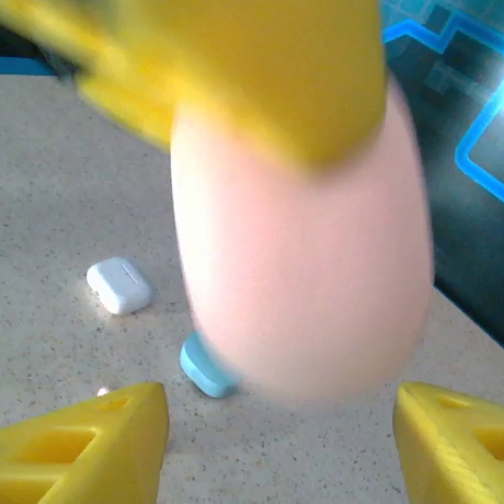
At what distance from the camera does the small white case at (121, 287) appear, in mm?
~382 mm.
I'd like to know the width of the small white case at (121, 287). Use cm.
~4.3 cm.
